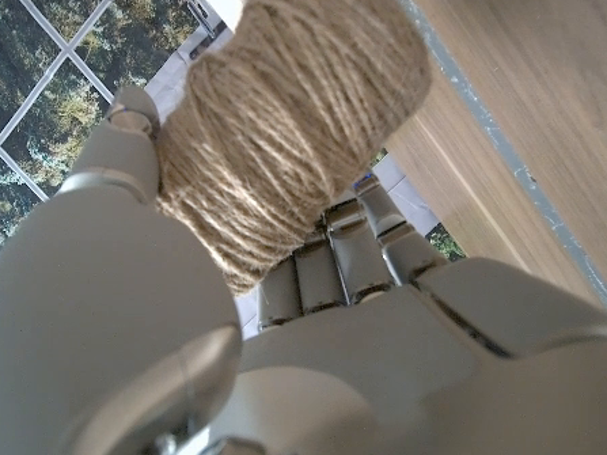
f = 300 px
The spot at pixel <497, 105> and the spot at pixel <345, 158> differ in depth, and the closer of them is the spot at pixel <345, 158>.
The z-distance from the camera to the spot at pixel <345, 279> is 0.106 m.
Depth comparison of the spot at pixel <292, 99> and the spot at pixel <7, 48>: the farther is the spot at pixel <7, 48>.
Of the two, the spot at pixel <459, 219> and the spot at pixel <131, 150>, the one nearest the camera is the spot at pixel <131, 150>.
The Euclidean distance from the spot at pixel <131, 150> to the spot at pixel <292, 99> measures 0.047 m.
